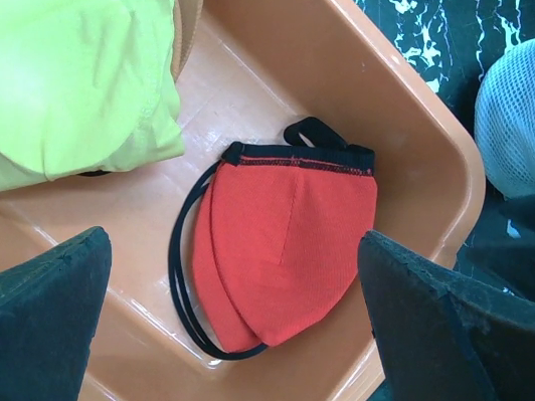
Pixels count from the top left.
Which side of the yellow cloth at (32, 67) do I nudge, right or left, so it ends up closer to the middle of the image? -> left
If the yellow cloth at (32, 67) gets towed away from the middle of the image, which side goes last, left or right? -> right
